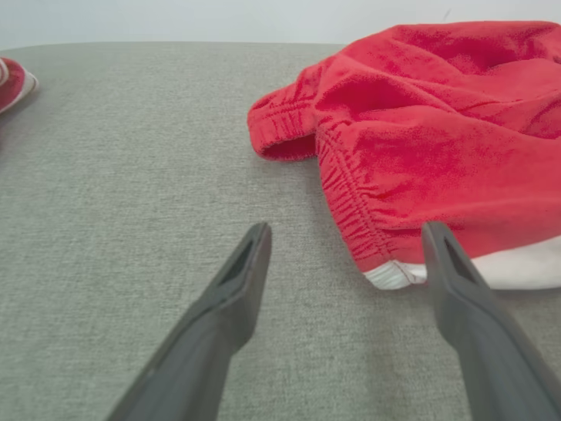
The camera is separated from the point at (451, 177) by 162 mm.
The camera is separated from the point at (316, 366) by 148 mm.
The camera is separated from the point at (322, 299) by 167 mm.
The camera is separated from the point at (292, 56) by 373 mm.
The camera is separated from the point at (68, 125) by 281 mm.
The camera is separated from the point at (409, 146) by 159 mm.
